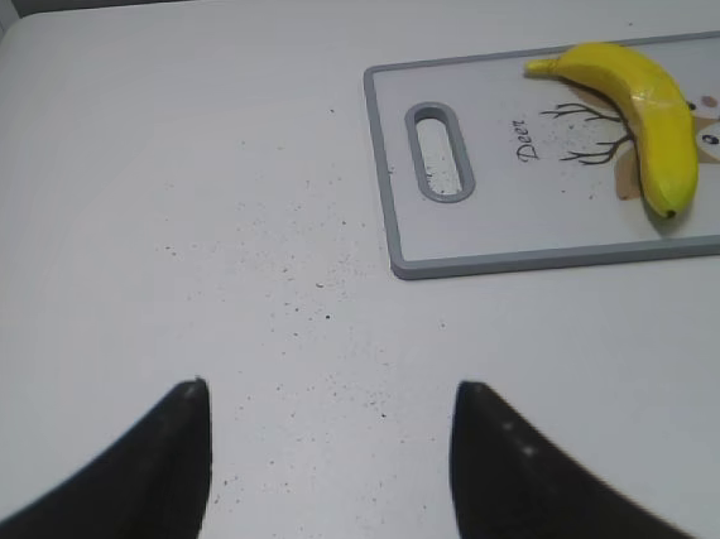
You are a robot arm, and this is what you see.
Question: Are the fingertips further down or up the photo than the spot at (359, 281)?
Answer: down

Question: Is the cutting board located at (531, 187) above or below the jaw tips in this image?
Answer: above

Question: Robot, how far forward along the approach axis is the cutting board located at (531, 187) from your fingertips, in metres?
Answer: roughly 0.331 m

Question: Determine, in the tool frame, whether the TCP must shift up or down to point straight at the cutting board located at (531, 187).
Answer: down

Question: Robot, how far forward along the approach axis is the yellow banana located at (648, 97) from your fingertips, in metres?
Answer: roughly 0.356 m

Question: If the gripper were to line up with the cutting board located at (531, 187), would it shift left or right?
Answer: right

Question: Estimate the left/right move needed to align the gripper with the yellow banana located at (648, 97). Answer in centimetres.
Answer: right: 22.8 cm

